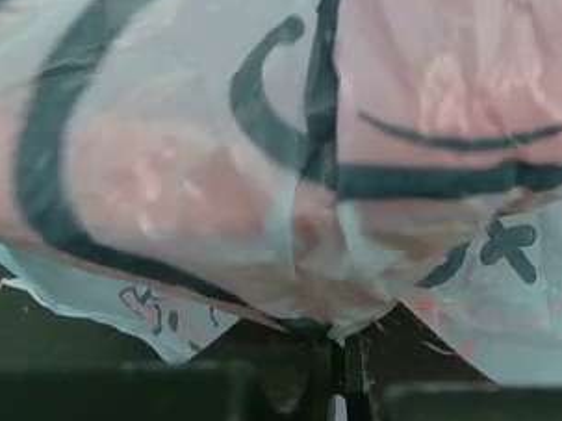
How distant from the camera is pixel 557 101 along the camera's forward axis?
72 millimetres

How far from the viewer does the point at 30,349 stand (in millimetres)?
306

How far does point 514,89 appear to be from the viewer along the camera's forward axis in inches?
2.86

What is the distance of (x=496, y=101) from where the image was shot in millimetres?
73

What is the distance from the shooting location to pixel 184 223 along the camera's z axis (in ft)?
0.265

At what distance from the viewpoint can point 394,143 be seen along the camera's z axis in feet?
0.244

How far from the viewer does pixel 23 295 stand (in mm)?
313

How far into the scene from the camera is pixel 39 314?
12.17 inches
